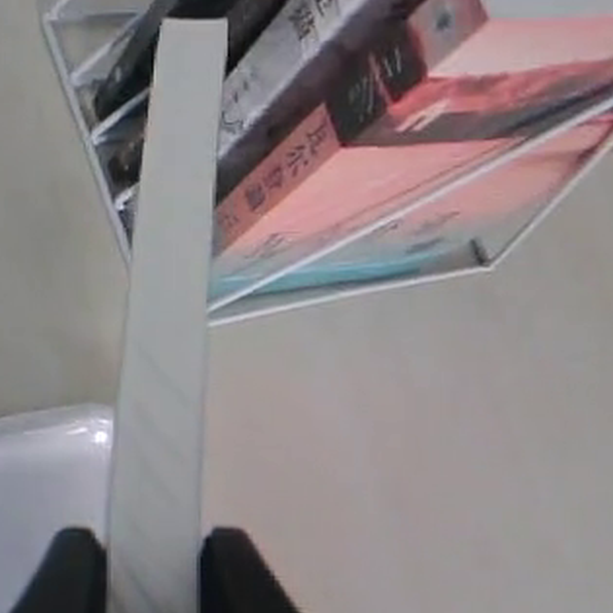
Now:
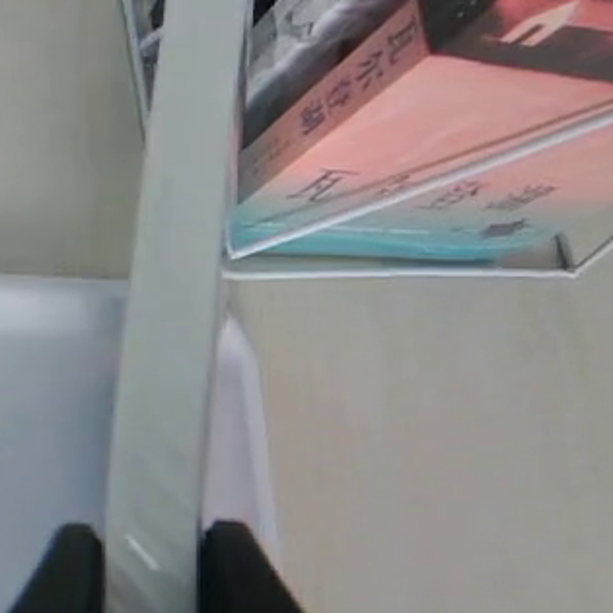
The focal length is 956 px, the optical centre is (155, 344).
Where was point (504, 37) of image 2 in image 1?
[398, 128]
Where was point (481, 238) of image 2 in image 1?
[408, 254]
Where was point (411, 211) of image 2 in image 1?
[347, 248]
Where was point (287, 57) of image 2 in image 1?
[225, 147]
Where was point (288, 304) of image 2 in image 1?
[257, 338]
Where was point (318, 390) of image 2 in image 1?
[294, 407]
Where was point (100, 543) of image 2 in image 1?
on the gripper
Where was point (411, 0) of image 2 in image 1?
[321, 105]
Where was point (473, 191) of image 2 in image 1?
[395, 226]
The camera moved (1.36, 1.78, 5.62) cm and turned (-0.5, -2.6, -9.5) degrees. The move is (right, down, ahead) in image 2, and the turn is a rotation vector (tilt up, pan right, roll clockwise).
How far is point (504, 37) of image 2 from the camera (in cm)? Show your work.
Match in image 1: (398, 128)
Lens distortion: small
Without the rotation = (398, 128) rotated by (0.5, 2.6, 9.5) degrees = (479, 164)
Disparity in y = 164 - 37 = 127 px
Pixels from centre = 164 - 344 = -180 px
Depth = (focal length * move down - pixels from centre * move ahead) / disparity = (956 * 1.78 - (-180) * 5.62) / 127 = (1701.68 - (-1011.6)) / 127 = 2713.28 / 127 = 21.4 cm
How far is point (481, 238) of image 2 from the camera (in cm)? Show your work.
Match in image 1: (408, 254)
Lens distortion: small
Without the rotation = (408, 254) rotated by (0.5, 2.6, 9.5) degrees = (467, 292)
Disparity in y = 292 - 238 = 54 px
Pixels from centre = 292 - 344 = -52 px
Depth = (focal length * move down - pixels from centre * move ahead) / disparity = (956 * 1.78 - (-52) * 5.62) / 54 = (1701.68 - (-292.24)) / 54 = 1993.92 / 54 = 36.9 cm
